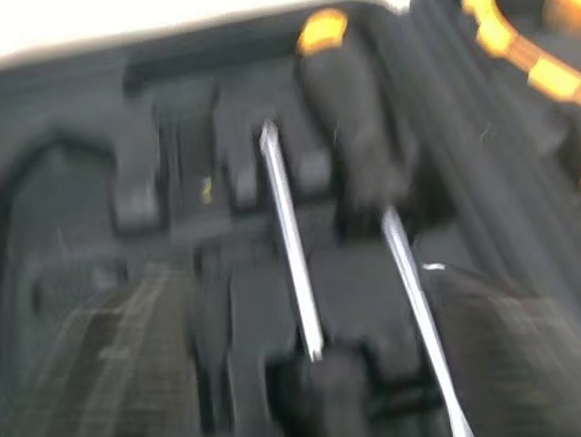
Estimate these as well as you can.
Of the spot at pixel 320,208 and the spot at pixel 263,359, nearest the camera position is the spot at pixel 263,359.
From the viewpoint of this photo, the spot at pixel 220,324 is 12.9 centimetres away.
In this image, the depth of the spot at pixel 387,306 is roughly 12.8 centimetres.
